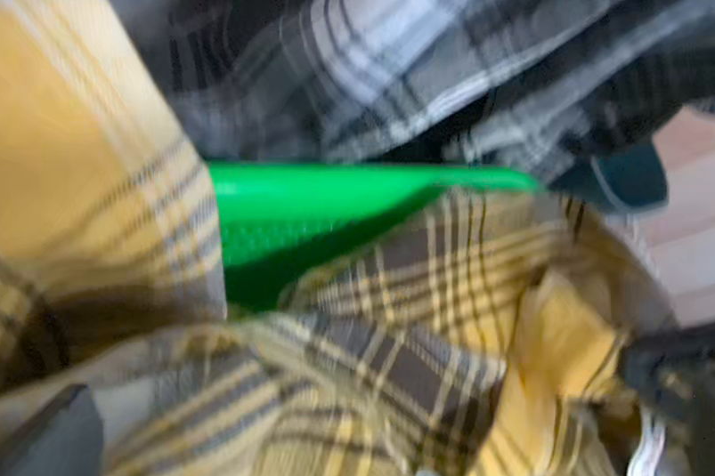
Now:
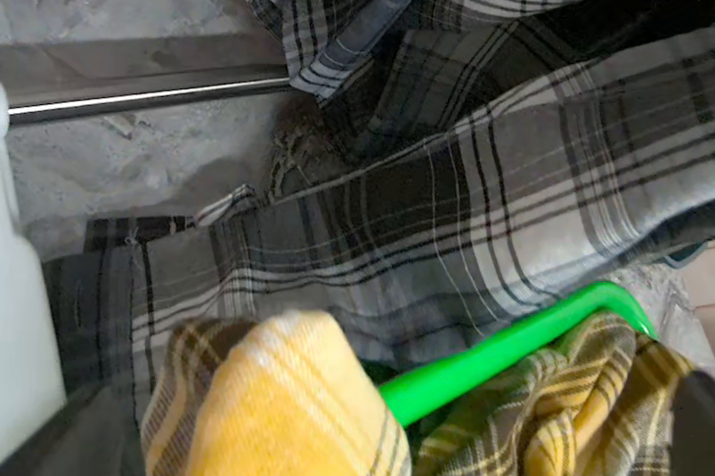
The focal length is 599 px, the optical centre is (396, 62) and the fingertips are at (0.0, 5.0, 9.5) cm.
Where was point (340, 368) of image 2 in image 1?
[111, 51]
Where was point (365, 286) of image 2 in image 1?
[226, 109]
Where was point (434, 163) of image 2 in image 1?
out of view
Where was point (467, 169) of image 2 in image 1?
out of view
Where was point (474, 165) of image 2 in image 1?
out of view
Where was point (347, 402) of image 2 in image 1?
[116, 86]
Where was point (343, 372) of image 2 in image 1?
[115, 56]
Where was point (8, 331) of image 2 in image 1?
out of view
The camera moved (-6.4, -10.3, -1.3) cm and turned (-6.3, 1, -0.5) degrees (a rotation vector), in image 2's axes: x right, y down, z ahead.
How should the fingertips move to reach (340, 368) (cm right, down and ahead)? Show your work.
Match in image 1: (111, 51)
Lens distortion: small
Without the rotation = (111, 51) rotated by (6.3, -1, 0.5) degrees = (96, -18)
Disparity in y = -18 - 368 = -386 px
Pixels from centre = -18 - 62 = -80 px
Depth = (focal length * move down - pixels from centre * move ahead) / disparity = (599 * (-10.3) - (-80) * (-1.3)) / (-386) = (-6169.7 - 104) / (-386) = -6273.7 / (-386) = 16.3 cm
Right of the camera ~ -1.5 cm
Down from the camera ~ 7.8 cm
Offset = (right, down, depth) - fingertips = (-1.5, 7.8, 16.3) - (0.0, 5.0, 9.5) = (-1.5, 2.8, 6.8) cm
Would the fingertips close on that exact spot? no
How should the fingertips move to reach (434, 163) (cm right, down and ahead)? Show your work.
Match in image 1: out of view, so can't triangulate
Depth ~ 25.4 cm
Right of the camera ~ 1.6 cm
Down from the camera ~ 4.0 cm
Offset = (right, down, depth) - fingertips = (1.6, 4.0, 25.4) - (0.0, 5.0, 9.5) = (1.6, -1.0, 15.9) cm
Would the fingertips close on that exact spot? no
